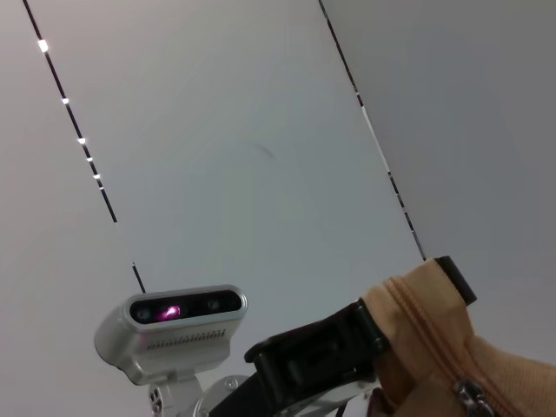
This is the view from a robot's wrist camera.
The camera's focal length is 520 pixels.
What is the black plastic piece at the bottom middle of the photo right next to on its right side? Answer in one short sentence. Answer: The black plastic piece is right next to the tan fabric item.
I want to know how far the point at <532, 157> is from the camera. Tell me briefly. Answer: Somewhere near 565 mm.
Estimate how far from the lens the zipper at <434, 335> is. Tell me briefly. Answer: About 176 mm from the camera.
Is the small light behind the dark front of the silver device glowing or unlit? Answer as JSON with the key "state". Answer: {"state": "glowing"}
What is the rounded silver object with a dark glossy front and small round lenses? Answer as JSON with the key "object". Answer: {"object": "camera"}
